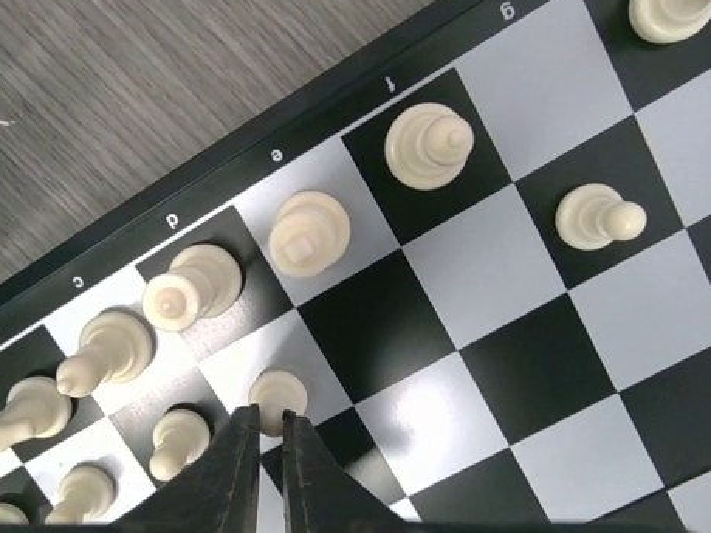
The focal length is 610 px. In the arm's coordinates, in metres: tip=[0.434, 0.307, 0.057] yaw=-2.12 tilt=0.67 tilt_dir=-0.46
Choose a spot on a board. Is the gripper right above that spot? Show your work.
Board: pixel (501, 374)
Where the gripper would land: (273, 411)
Gap right in the image ≈ 0.060 m
Gap up in the image ≈ 0.009 m
Image right, in the arm's axes = (cos(yaw), sin(yaw)) = (cos(-2.12), sin(-2.12)) = (-0.522, -0.853)
Image up, in the arm's axes = (-sin(yaw), cos(yaw)) = (0.853, -0.522)
Move = gap right × image right + gap up × image up = 0.060 × (-0.522, -0.853) + 0.009 × (0.853, -0.522) = (-0.024, -0.056) m
New position = tip + move = (0.434, 0.307) + (-0.024, -0.056) = (0.410, 0.251) m
Length of the move = √((-0.024)² + (-0.056)²) = 0.061 m
Lined up (within 0.02 m)? 0.061 ≥ 0.02, so no
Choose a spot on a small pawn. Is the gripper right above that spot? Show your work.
Small pawn: pixel (594, 217)
Where the gripper would land: (273, 411)
Gap right in the image ≈ 0.075 m
Gap up in the image ≈ 0.050 m
Image right, in the arm's axes = (cos(yaw), sin(yaw)) = (cos(-2.12), sin(-2.12)) = (-0.522, -0.853)
Image up, in the arm's axes = (-sin(yaw), cos(yaw)) = (0.853, -0.522)
Move = gap right × image right + gap up × image up = 0.075 × (-0.522, -0.853) + 0.050 × (0.853, -0.522) = (0.004, -0.090) m
New position = tip + move = (0.434, 0.307) + (0.004, -0.090) = (0.438, 0.217) m
Length of the move = √(0.004² + (-0.090)²) = 0.090 m
Lined up (within 0.02 m)? 0.090 ≥ 0.02, so no
